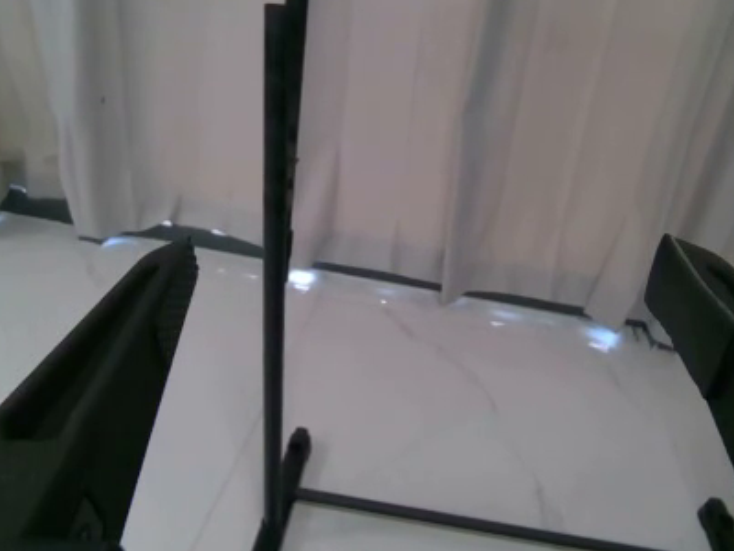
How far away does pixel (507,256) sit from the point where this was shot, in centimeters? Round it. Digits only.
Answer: 150
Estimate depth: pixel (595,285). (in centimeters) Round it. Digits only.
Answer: 146
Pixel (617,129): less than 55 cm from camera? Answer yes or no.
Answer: no
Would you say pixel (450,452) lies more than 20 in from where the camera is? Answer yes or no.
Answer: yes
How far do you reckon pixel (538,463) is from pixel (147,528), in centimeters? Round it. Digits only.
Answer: 66
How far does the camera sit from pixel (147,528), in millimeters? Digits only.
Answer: 883
